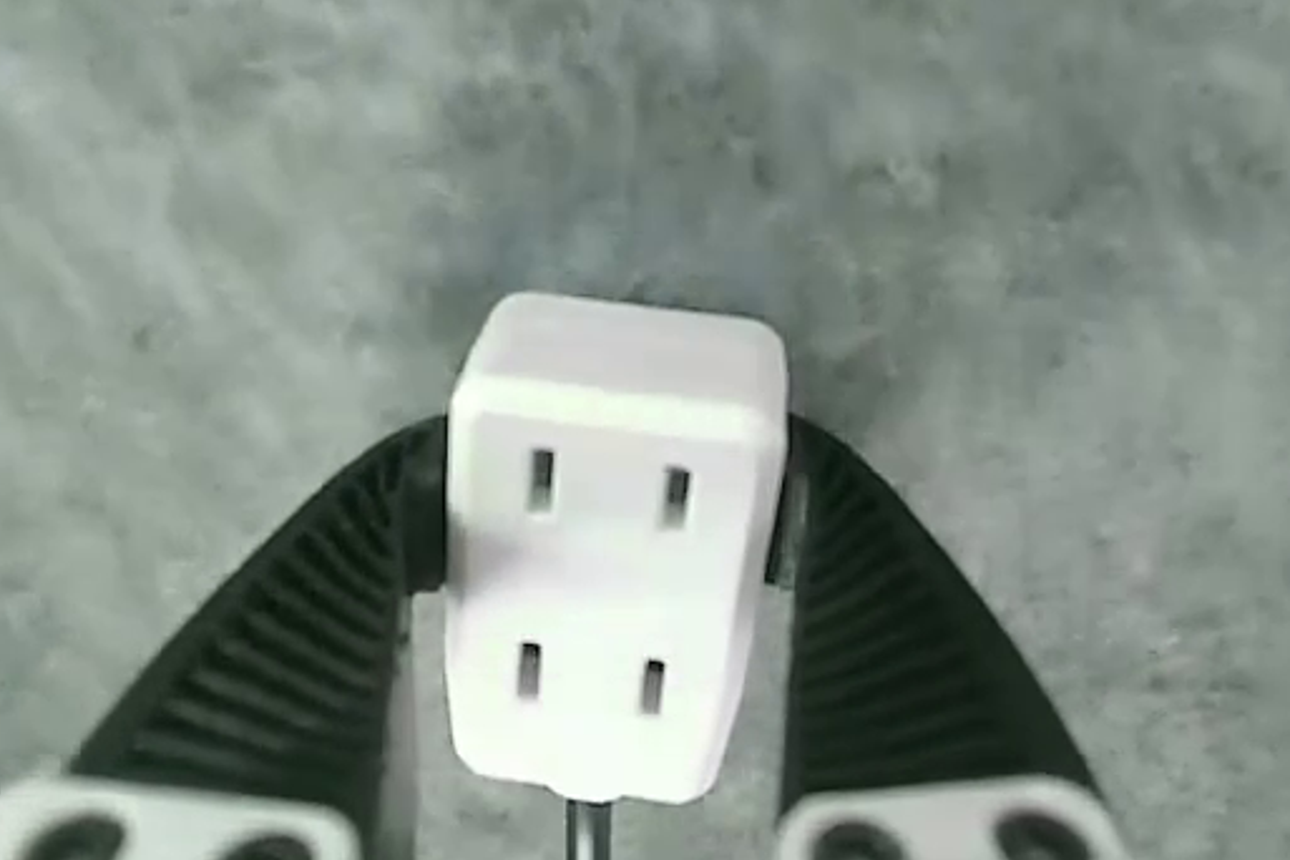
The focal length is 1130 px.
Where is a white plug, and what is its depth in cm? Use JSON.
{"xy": [619, 433], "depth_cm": 10.3}
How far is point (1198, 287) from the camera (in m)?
0.12
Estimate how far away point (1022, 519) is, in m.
0.13
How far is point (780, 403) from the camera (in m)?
0.11
